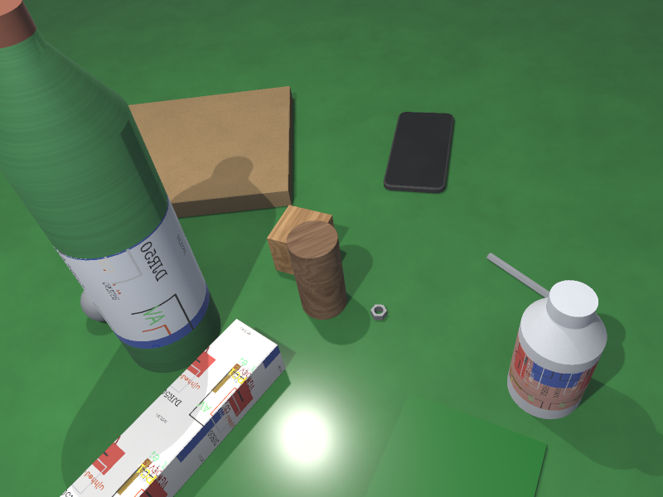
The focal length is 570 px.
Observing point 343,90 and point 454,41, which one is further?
point 454,41

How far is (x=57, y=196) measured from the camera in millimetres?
347

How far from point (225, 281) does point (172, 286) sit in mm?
129

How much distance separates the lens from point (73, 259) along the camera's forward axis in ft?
1.296

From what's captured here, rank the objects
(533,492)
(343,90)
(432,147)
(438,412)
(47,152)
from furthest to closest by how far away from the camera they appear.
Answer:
1. (343,90)
2. (432,147)
3. (438,412)
4. (533,492)
5. (47,152)

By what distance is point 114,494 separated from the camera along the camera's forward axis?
0.395m

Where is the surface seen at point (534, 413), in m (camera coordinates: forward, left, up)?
(0.438, -0.157, -0.128)

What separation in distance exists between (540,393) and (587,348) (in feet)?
0.193

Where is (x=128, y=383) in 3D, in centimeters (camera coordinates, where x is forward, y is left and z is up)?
(50.0, 18.0, -12.0)

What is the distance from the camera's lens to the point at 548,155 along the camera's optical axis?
642 millimetres

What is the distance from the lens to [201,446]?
1.421ft

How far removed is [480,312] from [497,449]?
0.127m

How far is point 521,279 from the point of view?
524 mm

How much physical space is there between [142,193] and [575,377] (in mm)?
321

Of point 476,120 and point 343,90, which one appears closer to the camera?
point 476,120

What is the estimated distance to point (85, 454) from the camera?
1.510ft

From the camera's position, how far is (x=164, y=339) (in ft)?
1.537
